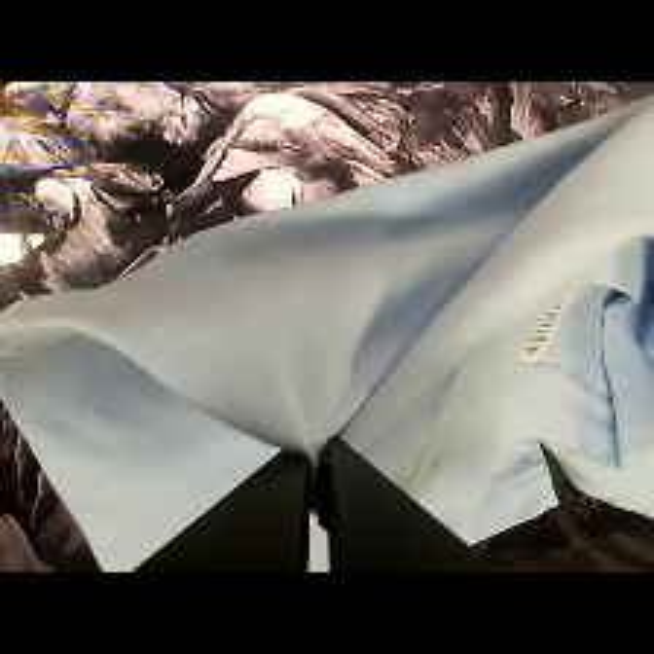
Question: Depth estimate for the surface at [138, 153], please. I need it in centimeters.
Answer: 24.7

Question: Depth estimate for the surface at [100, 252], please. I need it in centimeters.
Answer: 25.1

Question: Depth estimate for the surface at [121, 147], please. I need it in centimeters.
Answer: 24.4

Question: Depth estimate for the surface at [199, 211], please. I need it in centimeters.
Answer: 26.0

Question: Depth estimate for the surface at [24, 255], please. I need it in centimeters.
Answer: 24.3

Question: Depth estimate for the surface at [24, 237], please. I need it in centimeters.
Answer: 24.1

